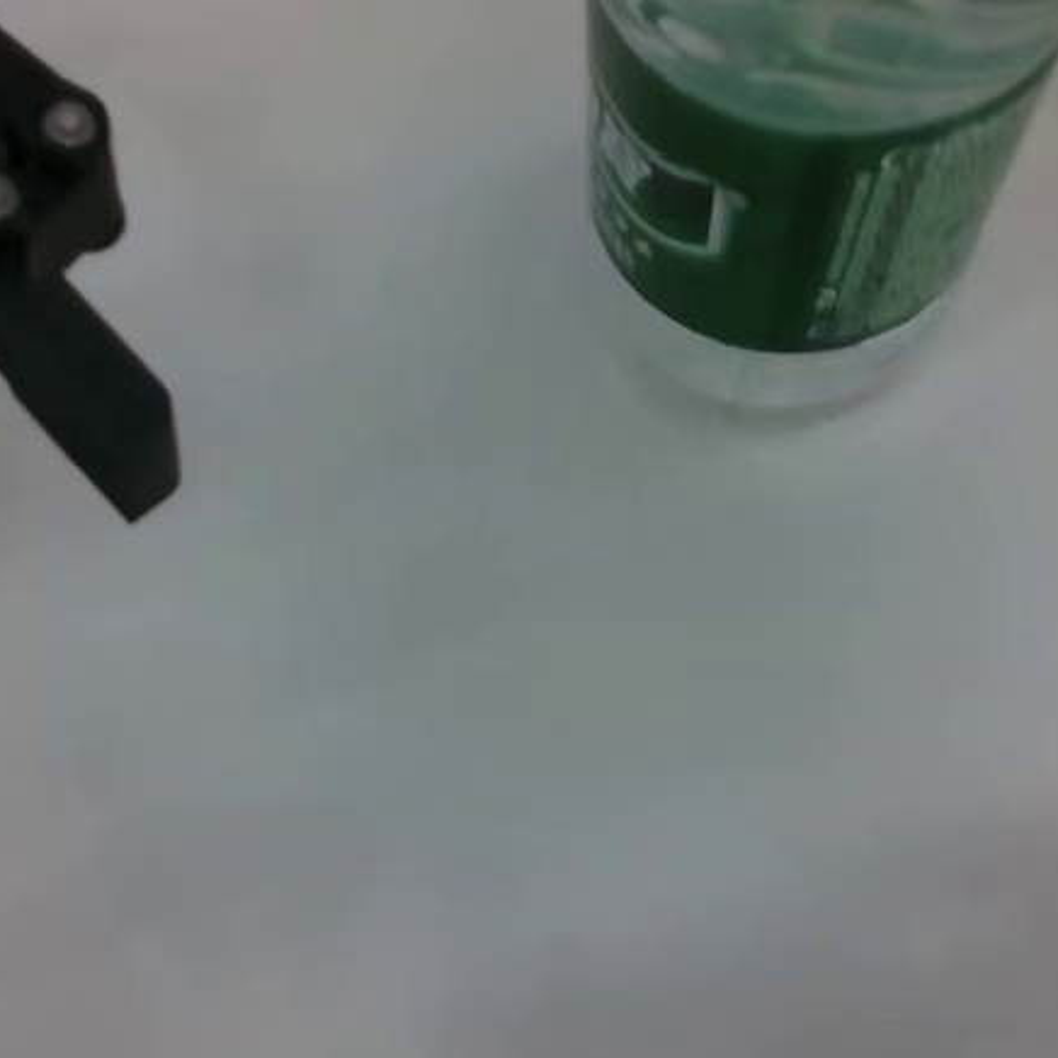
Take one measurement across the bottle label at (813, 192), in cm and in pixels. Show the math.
Real span ≈ 5.2 cm
Edge pixels: (591, 163), (985, 216)
Span in the image = √((985 − 591)² + (216 − 163)²) = 398 px
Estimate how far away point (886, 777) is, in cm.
21.9
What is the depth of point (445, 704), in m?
0.226
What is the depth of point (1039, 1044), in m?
0.207
